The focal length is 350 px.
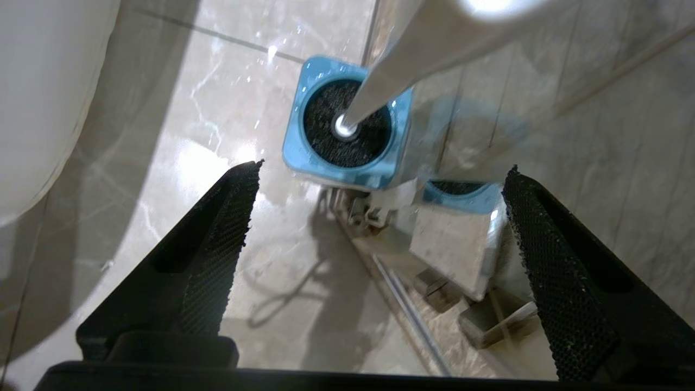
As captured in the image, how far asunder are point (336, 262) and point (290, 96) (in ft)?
0.78

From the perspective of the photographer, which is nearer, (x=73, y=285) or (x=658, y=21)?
(x=73, y=285)

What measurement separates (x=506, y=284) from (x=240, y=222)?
0.13m

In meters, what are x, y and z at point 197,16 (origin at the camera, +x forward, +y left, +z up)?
(0.446, 0.193, 0.229)

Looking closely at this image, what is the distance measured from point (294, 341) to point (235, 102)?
33.8 centimetres

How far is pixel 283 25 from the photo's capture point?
1.524 ft

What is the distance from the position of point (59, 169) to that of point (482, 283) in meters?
0.50

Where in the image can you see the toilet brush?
[380,70]

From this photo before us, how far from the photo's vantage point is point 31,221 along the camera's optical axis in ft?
1.41

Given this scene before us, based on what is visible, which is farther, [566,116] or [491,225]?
[566,116]

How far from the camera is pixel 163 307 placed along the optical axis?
6.9 centimetres

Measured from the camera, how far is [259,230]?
1.570 feet

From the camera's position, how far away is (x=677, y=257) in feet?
1.82

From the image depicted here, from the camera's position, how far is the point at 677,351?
67mm

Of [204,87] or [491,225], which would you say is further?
[204,87]

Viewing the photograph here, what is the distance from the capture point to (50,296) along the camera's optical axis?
44.0 cm

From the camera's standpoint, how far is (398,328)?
0.52 meters

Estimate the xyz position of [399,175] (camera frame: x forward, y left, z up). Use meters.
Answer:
(0.323, -0.046, 0.019)
